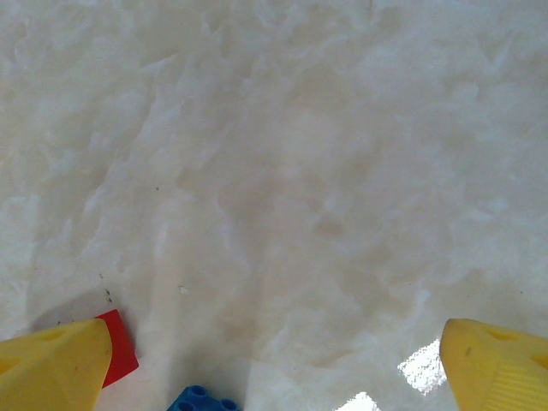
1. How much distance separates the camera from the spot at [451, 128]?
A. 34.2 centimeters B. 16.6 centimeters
B
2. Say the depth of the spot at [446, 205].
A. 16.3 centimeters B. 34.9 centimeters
A
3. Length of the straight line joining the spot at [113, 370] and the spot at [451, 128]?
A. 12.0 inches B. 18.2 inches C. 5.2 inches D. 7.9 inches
D
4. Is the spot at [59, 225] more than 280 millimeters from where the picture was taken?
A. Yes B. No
B
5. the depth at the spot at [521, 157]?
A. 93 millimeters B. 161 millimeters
B
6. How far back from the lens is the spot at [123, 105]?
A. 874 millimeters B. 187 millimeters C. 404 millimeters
B
